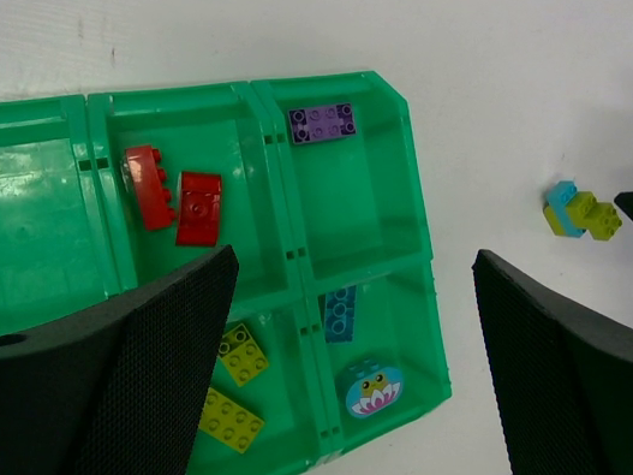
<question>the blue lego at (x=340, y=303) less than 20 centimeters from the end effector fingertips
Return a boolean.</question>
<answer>false</answer>
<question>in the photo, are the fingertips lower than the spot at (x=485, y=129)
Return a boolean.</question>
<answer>true</answer>
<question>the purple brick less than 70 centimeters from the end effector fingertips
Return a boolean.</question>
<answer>true</answer>
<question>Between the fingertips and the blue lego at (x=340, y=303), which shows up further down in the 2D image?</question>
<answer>the blue lego at (x=340, y=303)</answer>
